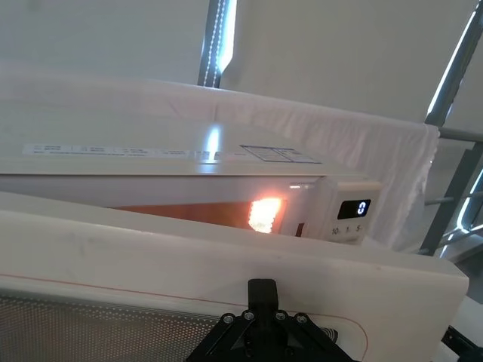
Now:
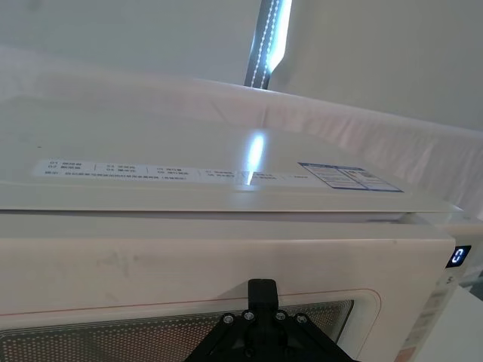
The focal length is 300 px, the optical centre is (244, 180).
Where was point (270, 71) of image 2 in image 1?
[221, 71]
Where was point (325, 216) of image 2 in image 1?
[256, 179]
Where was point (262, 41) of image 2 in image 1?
[211, 44]
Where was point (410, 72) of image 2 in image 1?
[345, 70]
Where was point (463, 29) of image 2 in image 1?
[387, 32]
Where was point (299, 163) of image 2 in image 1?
[240, 145]
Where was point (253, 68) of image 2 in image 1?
[204, 69]
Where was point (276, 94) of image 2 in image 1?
[225, 92]
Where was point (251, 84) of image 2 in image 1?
[204, 84]
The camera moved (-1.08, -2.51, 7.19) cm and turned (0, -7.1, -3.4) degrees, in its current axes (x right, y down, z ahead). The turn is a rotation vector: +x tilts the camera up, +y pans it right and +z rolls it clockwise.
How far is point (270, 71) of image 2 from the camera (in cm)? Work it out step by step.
Match in image 1: (221, 71)
Lens distortion: small
Without the rotation = (221, 71) rotated by (0, 7.1, 3.4) degrees = (265, 71)
Shift in x = 265 - 270 = -5 px, too small to triangulate
Estimated depth: about 74.4 cm
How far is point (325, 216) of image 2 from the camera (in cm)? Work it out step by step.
Match in image 1: (256, 179)
Lens distortion: small
Without the rotation = (256, 179) rotated by (0, 7.1, 3.4) degrees = (294, 181)
Shift in y = 181 - 216 = -35 px
Pixels from centre = 181 - 180 = 1 px
Depth = (focal length * move down - pixels from centre * move ahead) / shift = (300 * (-2.51) - 1 * 7.19) / (-35) = (-753 - 7.19) / (-35) = -760.19 / (-35) = 21.7 cm
